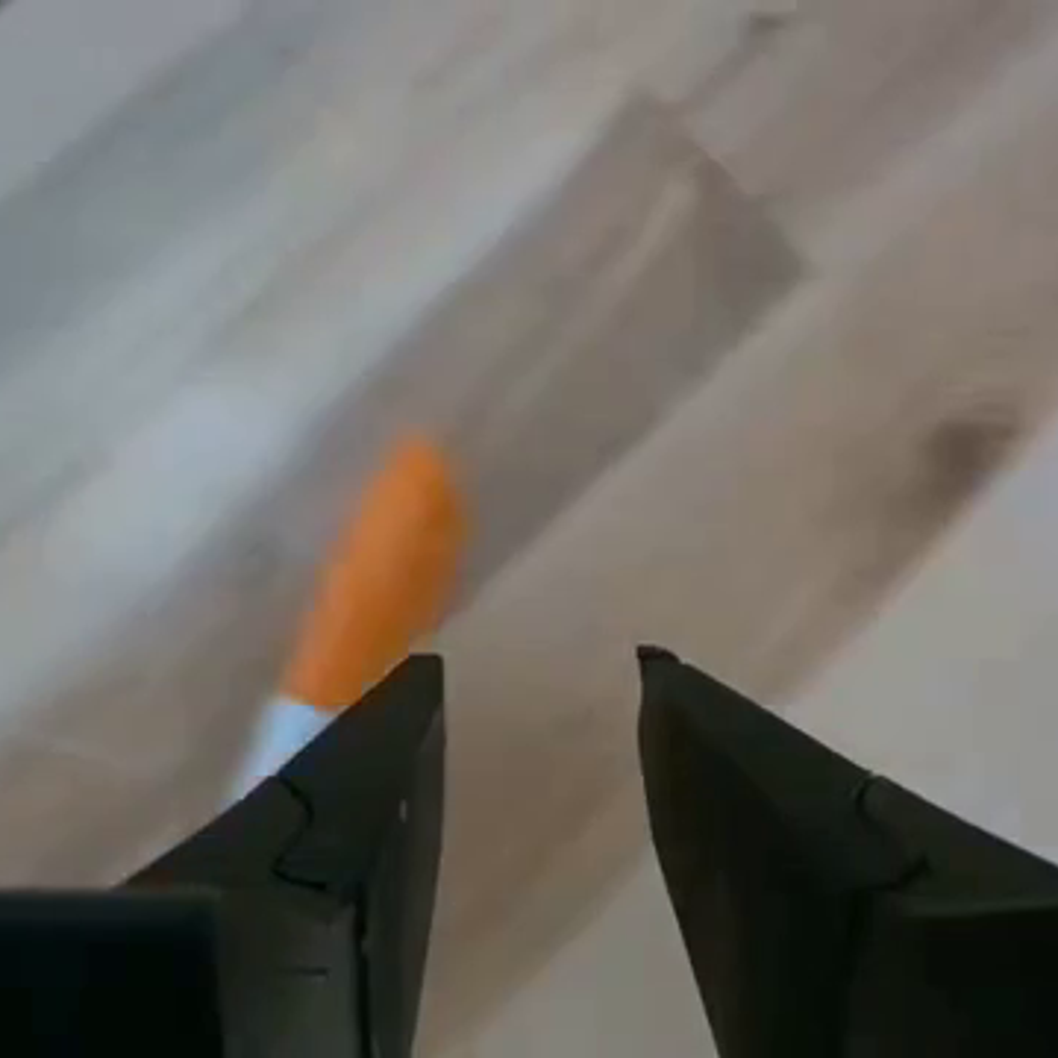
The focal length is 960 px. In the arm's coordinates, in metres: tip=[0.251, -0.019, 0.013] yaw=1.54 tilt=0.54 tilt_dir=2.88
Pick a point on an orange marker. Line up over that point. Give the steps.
Orange marker: at (374, 580)
Spot straight below the gripper: (506, 705)
Gap right in the picture ≈ -0.020 m
Gap up in the picture ≈ 0.017 m
Picture right, in the arm's axes = (cos(yaw), sin(yaw)) = (cos(1.54), sin(1.54)) = (0.031, 1.000)
Picture up, in the arm's axes = (-sin(yaw), cos(yaw)) = (-1.000, 0.031)
Move = gap right * picture right + gap up * picture up = -0.020 * (0.031, 1.000) + 0.017 * (-1.000, 0.031) = (-0.018, -0.019) m
New position = tip + move = (0.251, -0.019) + (-0.018, -0.019) = (0.233, -0.038) m
Distance to move = sqrt((-0.018)^2 + (-0.019)^2) = 0.026 m
Lined up before the move (within 0.02 m)? 0.026 >= 0.02, so no
